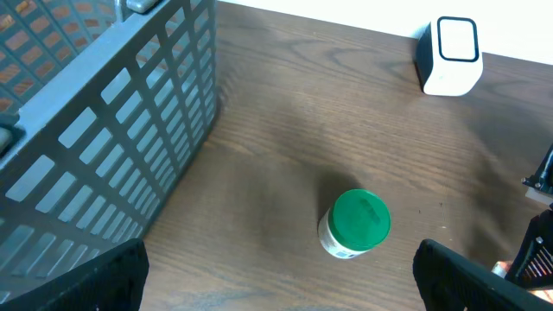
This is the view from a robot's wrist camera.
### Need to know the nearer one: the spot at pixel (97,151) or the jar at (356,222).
The spot at pixel (97,151).

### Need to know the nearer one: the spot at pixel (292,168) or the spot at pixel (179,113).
The spot at pixel (179,113).

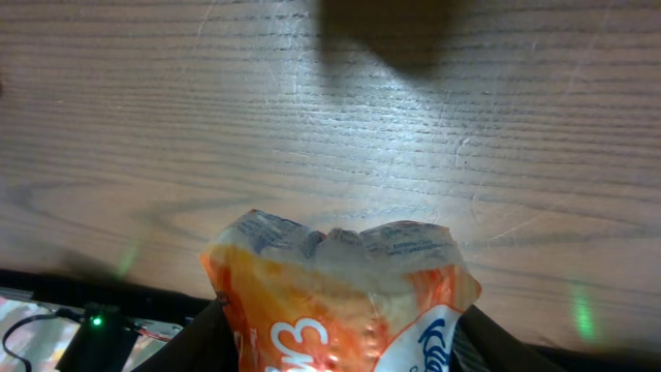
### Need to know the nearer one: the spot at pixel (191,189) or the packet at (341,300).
The packet at (341,300).

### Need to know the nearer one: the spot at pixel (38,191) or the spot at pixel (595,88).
The spot at pixel (595,88).

